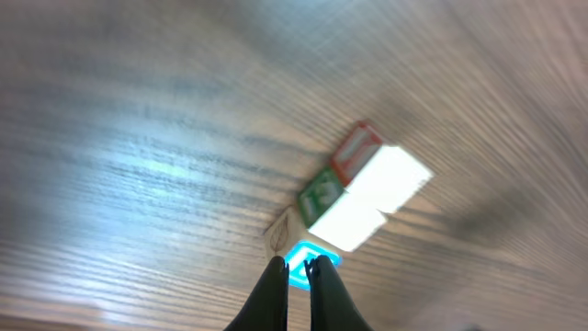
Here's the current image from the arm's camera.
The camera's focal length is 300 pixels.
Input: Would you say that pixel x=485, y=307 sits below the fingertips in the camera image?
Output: Yes.
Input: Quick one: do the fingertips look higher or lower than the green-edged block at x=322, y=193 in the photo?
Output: Lower.
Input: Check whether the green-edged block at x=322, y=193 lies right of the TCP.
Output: Yes.
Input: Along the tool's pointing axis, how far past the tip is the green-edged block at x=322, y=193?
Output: 2.6 inches.
